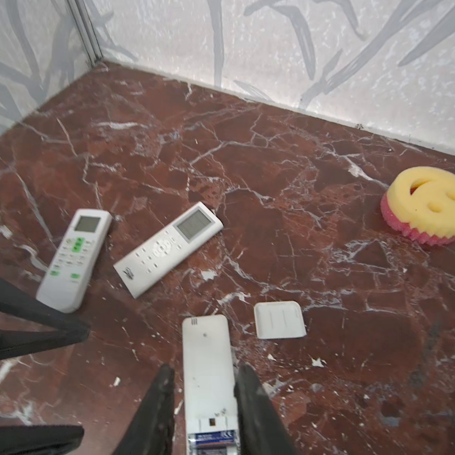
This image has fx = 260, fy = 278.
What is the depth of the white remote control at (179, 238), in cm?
35.0
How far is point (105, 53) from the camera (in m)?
0.73
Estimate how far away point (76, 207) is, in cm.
42.8
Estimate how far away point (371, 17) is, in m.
0.40
